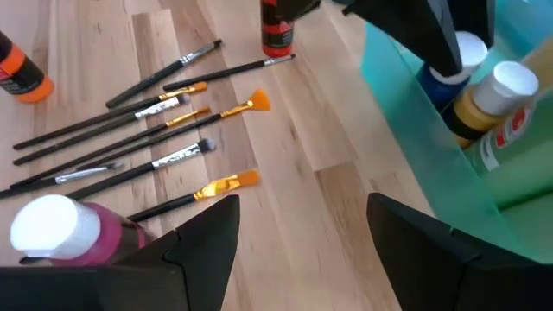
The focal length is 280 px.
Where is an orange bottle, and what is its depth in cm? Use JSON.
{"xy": [26, 82], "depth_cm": 24.7}
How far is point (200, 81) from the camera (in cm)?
28.1
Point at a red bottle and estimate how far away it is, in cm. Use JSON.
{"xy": [277, 29], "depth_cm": 26.8}
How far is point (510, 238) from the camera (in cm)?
16.1
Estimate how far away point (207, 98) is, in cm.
27.5
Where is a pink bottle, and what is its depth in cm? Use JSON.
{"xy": [67, 231], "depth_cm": 12.1}
